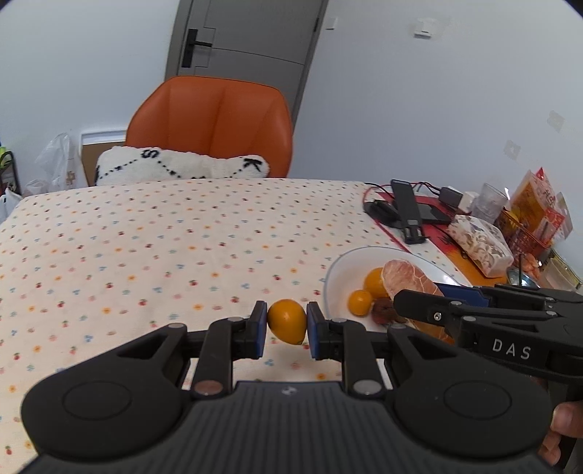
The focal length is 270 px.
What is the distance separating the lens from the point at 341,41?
120.9 centimetres

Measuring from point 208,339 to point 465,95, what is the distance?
1.078 metres

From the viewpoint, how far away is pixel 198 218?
0.348 m

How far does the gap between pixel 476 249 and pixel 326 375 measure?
0.397 meters

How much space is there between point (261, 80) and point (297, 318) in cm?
167.8

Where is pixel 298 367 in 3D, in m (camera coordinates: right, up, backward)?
(0.008, -0.102, -0.209)

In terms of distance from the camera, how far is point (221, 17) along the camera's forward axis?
3.554 ft

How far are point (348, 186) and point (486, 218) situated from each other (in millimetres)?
362

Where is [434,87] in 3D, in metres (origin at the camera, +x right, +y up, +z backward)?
(0.573, 0.613, -0.821)

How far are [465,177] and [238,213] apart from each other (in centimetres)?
83.2

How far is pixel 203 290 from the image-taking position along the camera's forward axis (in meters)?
0.252

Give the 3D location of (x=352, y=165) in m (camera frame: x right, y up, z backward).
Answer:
(0.323, 0.394, -1.303)

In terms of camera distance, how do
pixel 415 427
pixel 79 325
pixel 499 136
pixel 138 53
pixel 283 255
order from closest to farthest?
pixel 415 427 < pixel 79 325 < pixel 283 255 < pixel 499 136 < pixel 138 53

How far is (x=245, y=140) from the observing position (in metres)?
0.709

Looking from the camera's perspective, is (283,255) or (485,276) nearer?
(283,255)

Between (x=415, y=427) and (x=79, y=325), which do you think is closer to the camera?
(x=415, y=427)

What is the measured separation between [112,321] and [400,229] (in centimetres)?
45.8

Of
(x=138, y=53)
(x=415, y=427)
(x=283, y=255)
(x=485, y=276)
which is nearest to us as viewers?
(x=415, y=427)

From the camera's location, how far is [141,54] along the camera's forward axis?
1035 mm

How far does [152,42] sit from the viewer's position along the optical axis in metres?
1.025

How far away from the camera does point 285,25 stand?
1.257 metres

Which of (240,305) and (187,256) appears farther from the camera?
(187,256)

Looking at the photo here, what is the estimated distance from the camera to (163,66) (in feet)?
3.753
